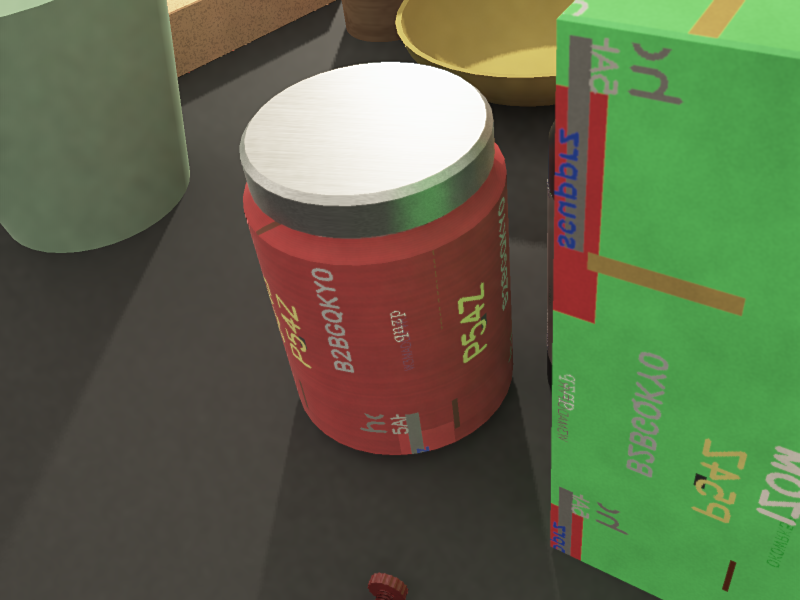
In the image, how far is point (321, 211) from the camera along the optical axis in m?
0.228

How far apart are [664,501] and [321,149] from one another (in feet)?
0.436

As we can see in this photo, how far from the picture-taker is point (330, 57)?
52.5cm

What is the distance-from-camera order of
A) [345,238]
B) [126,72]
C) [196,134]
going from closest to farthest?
[345,238]
[126,72]
[196,134]

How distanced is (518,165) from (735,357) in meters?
0.256

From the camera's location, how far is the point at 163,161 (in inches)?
15.98

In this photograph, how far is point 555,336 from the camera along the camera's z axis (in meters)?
0.203

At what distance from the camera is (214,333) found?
35.7 centimetres

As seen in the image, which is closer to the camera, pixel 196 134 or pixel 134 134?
pixel 134 134

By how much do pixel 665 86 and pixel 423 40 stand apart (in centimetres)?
35.6

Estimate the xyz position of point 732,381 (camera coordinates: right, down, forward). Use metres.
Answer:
(0.070, 0.017, 0.181)

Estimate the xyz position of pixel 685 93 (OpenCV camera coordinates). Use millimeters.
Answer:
(48, -35, 145)

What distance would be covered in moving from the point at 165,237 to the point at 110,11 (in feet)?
0.363

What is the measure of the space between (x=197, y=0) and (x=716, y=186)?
0.433m

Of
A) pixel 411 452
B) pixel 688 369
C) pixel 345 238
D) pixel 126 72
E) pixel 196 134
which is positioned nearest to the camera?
pixel 688 369

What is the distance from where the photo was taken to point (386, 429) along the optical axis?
0.285 m

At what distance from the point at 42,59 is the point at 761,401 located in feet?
0.940

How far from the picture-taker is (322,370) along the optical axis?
0.274 m

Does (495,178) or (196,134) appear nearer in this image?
(495,178)

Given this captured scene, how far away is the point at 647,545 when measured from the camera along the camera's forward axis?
0.238 metres

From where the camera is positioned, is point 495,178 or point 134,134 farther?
point 134,134

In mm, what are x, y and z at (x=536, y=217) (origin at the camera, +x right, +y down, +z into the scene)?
(62, -38, 389)

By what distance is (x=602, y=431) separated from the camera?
216mm
